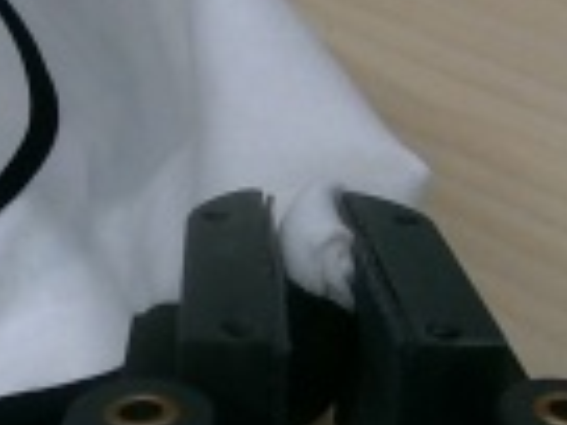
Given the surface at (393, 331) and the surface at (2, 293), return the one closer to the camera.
The surface at (393, 331)
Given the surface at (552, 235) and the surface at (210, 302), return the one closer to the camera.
The surface at (210, 302)
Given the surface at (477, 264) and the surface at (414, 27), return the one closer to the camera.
The surface at (477, 264)
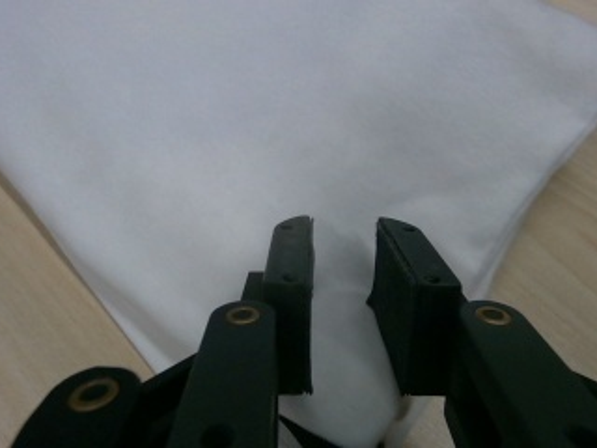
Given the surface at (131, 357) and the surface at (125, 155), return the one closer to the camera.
The surface at (131, 357)
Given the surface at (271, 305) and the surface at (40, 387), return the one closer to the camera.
The surface at (271, 305)
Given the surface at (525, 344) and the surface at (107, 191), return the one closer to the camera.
The surface at (525, 344)
